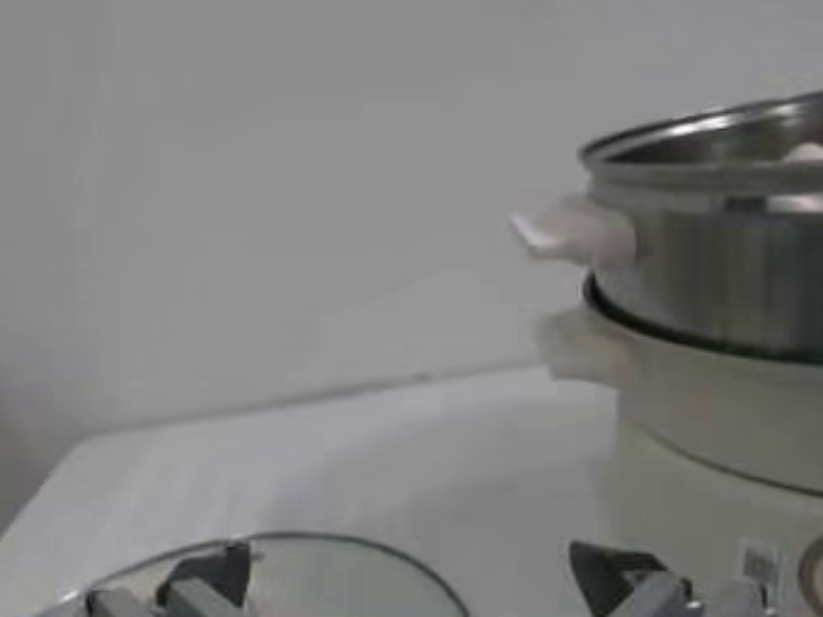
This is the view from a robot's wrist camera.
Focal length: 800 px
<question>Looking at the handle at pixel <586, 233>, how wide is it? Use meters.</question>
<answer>The handle at pixel <586, 233>: about 0.054m.</answer>
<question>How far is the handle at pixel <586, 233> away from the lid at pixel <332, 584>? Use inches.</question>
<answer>About 9.7in apart.</answer>
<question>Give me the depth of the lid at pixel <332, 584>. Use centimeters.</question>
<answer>That's 46.3cm.</answer>
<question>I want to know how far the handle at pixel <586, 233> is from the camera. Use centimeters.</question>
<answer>Estimated at 34.9cm.</answer>
